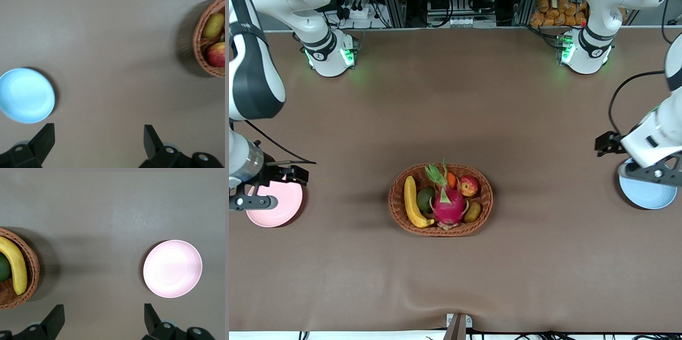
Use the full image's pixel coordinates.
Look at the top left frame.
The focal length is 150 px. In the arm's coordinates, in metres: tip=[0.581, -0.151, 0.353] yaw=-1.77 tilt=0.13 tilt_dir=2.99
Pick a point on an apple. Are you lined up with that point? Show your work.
Apple: pixel (219, 53)
Going straight down, the gripper lands at: (105, 71)
Offset right in the picture ~ 0.322 m
Offset up in the picture ~ 0.061 m
Picture right, in the arm's axes = (cos(yaw), sin(yaw)) = (cos(-1.77), sin(-1.77)) = (-0.198, -0.980)
Picture up, in the arm's axes = (-sin(yaw), cos(yaw)) = (0.980, -0.198)
Move = offset right * picture right + offset up * picture up = 0.322 * (-0.198, -0.980) + 0.061 * (0.980, -0.198) = (-0.004, -0.328) m
Goal = tip + move = (0.581, -0.151) + (-0.004, -0.328) = (0.577, -0.479) m
Length of the move = sqrt((-0.004)**2 + (-0.328)**2) = 0.328 m
Lined up (within 0.02 m)? 0.328 >= 0.02, so no
